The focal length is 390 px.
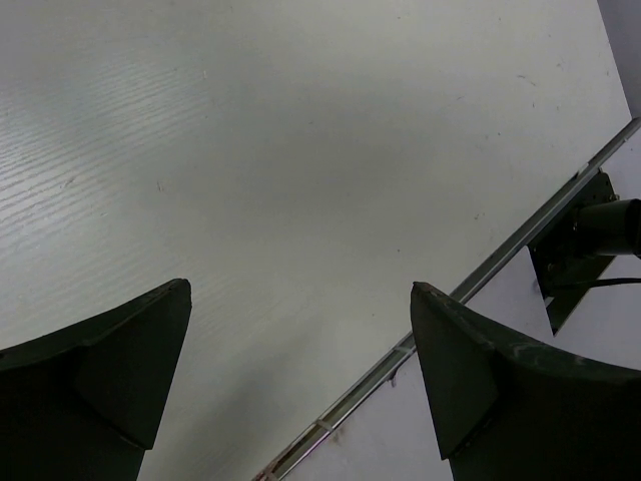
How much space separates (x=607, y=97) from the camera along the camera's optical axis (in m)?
0.544

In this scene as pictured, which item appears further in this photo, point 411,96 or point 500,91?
point 500,91

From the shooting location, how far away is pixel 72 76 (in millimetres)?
225

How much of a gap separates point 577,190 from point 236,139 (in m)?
0.430

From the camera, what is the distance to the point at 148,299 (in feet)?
0.395

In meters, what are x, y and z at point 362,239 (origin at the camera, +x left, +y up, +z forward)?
(-0.040, 0.004, 0.323)

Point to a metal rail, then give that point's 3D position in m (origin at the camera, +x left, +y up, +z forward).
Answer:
[481, 281], at (-0.167, -0.037, 0.389)

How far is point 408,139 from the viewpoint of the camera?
353mm

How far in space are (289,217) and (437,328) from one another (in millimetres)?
190

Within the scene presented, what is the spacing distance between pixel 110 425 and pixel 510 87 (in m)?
0.483

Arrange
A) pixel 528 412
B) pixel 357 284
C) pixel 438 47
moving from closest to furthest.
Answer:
pixel 528 412 < pixel 357 284 < pixel 438 47

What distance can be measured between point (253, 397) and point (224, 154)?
0.169 metres

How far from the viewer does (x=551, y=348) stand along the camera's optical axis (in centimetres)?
8.2

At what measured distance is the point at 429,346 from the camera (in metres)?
0.124

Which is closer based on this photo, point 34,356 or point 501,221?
point 34,356

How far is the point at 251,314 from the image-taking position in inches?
10.80

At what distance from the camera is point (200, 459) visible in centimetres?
25.3

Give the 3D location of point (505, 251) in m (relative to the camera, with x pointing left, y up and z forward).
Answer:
(-0.203, -0.007, 0.414)
